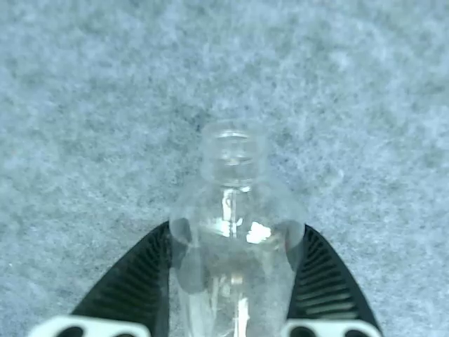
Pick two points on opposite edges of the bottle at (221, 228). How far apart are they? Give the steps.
Physical span ≈ 4.9 cm
Endpoints: (170, 228), (304, 228)
Span in the image = 304 - 170 = 134 px
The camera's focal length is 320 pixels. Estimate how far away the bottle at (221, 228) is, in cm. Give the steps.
Distance from the camera = focal length * physical span / span in the image = 320 * 4.9 / 134 = 11.7 cm
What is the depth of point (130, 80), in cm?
10.1
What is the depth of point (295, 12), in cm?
9.0
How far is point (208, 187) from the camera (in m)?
0.110
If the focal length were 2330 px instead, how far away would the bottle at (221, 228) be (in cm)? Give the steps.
Distance from the camera = focal length * physical span / span in the image = 2330 * 4.9 / 134 = 85.2 cm
